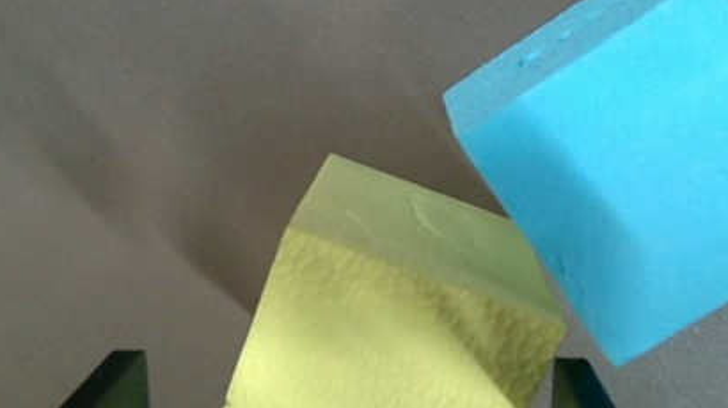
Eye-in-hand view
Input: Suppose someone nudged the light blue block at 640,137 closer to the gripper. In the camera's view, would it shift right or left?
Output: Left
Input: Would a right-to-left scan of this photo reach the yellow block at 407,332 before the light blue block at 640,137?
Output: No
